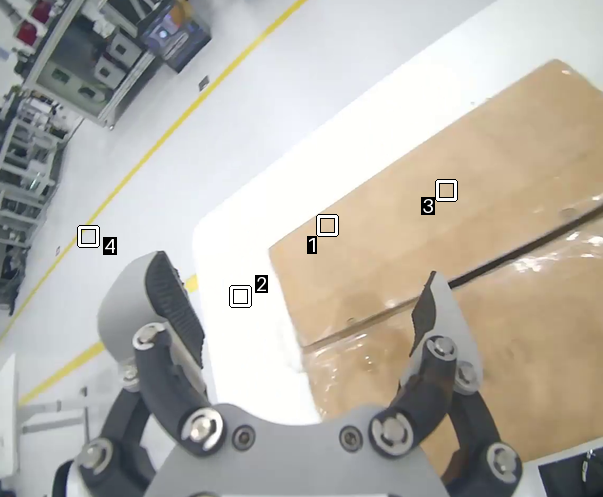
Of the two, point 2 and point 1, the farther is point 2.
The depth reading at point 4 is 8 feet.
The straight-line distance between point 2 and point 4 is 9 feet.
